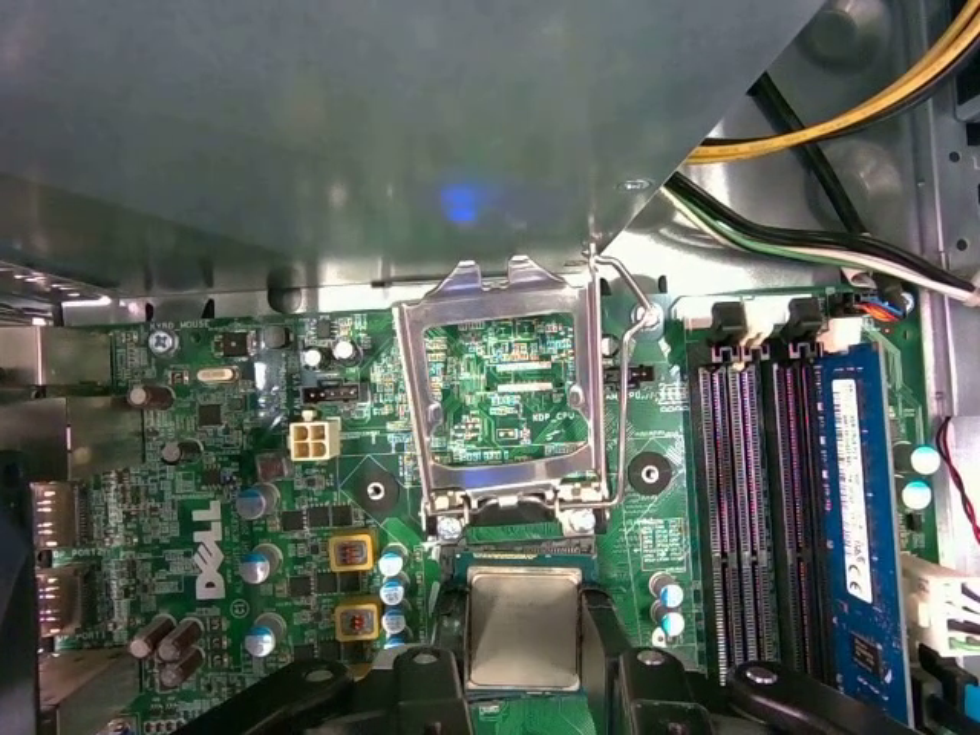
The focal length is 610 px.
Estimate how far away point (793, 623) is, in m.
0.16
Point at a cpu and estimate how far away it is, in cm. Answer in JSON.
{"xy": [525, 625], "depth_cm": 15.6}
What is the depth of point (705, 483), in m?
0.17
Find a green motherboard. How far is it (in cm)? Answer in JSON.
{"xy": [228, 460], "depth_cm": 16.5}
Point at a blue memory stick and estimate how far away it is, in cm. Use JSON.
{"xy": [855, 506], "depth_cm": 14.7}
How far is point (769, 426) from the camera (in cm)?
16.4
